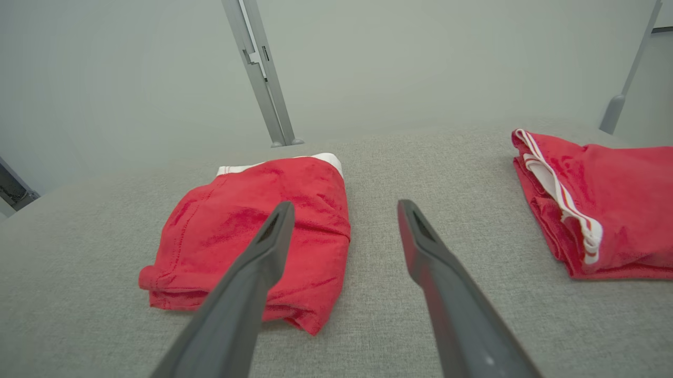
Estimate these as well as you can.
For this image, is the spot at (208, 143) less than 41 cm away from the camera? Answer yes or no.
no
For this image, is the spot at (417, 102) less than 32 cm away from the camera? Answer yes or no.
no
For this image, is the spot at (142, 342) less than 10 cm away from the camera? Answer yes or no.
no
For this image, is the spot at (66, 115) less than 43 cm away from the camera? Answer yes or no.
no
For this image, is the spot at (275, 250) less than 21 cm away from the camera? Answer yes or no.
yes
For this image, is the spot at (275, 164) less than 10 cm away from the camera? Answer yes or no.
no
